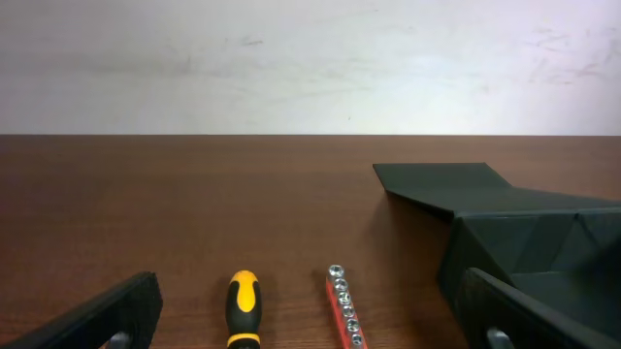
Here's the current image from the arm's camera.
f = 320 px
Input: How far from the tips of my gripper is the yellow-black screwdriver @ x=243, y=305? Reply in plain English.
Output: I'd put it at 18.5 centimeters.
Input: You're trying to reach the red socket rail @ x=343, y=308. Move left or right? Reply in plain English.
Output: My answer: right.
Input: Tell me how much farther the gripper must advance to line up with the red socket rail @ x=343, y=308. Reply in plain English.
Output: Still 11.8 centimeters.
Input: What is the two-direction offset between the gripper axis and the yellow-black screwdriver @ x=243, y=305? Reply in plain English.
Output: In the gripper's own frame, pointing the fingers straight at the yellow-black screwdriver @ x=243, y=305 calls for a shift of 5.6 centimeters to the left and 13.6 centimeters down.
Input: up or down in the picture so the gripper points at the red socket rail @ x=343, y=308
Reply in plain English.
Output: Head down to aim at the red socket rail @ x=343, y=308.
